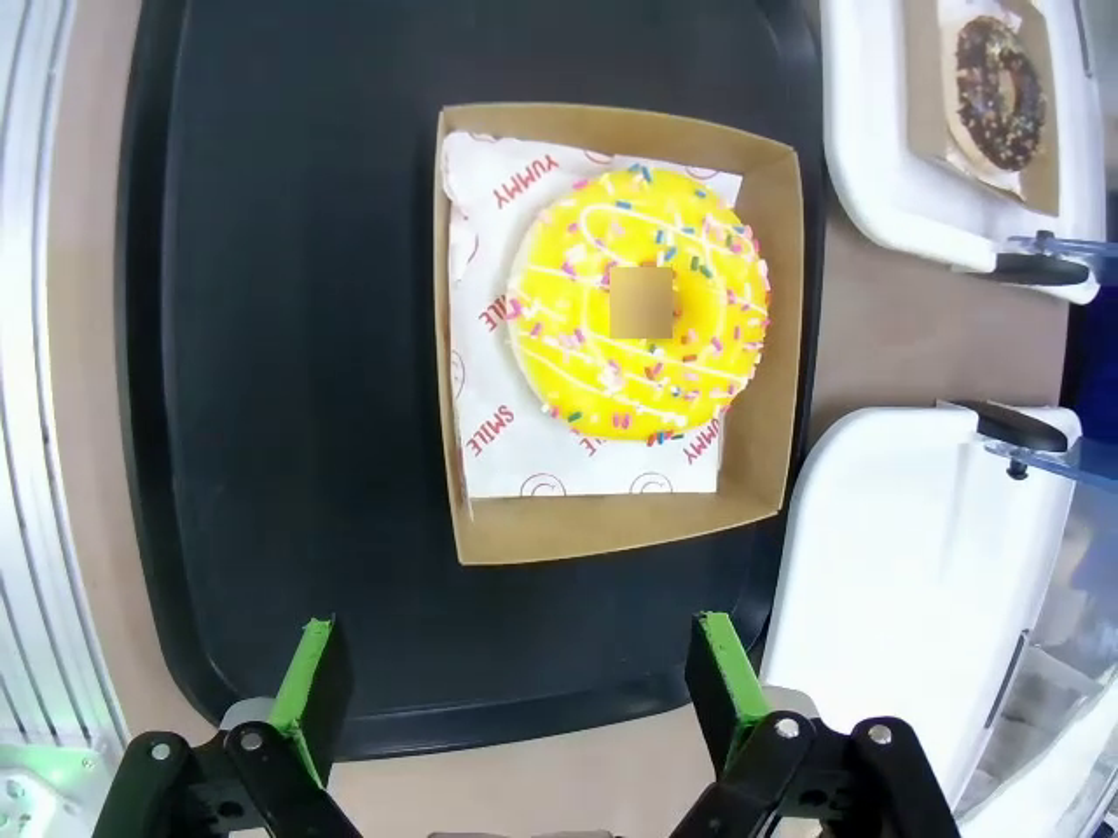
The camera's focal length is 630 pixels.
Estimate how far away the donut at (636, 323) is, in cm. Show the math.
True size ≈ 9.0 cm
Edge pixels: (621, 439), (653, 170)
Size in pixels = sqrt((653 - 621)^2 + (439 - 170)^2) = 271 px
Distance from the camera = focal length * true size / size in pixels = 630 * 9.0 / 271 = 20.9 cm
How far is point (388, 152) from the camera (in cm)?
19.6
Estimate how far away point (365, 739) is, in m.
0.235
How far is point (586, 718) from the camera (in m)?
0.265
